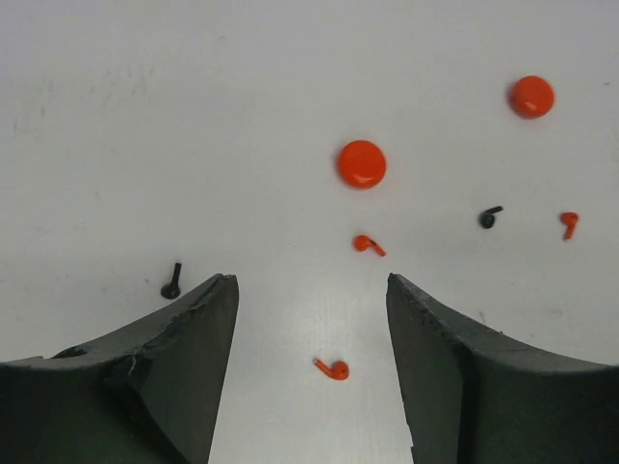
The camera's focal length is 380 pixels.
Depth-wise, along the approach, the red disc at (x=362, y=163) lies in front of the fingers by twenty-one centimetres.
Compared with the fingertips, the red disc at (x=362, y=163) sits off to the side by five centimetres to the right.
